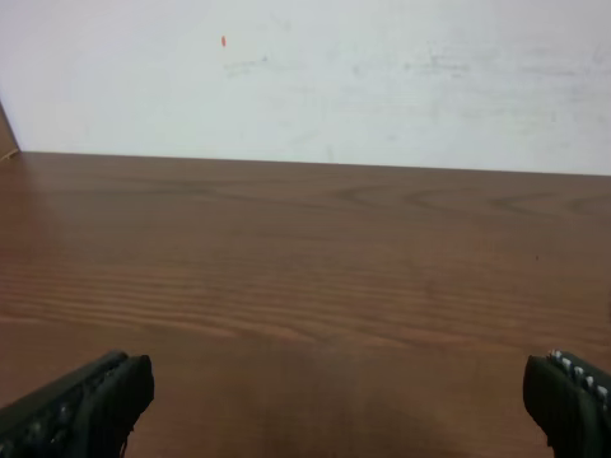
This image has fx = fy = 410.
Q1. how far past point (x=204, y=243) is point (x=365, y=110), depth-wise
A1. 12.6 cm

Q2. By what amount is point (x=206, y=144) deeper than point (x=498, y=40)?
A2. 13.6 cm

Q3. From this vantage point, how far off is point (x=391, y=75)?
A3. 54.6 cm

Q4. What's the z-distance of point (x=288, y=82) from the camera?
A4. 57.3 cm

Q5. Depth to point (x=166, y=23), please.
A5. 56.1 cm

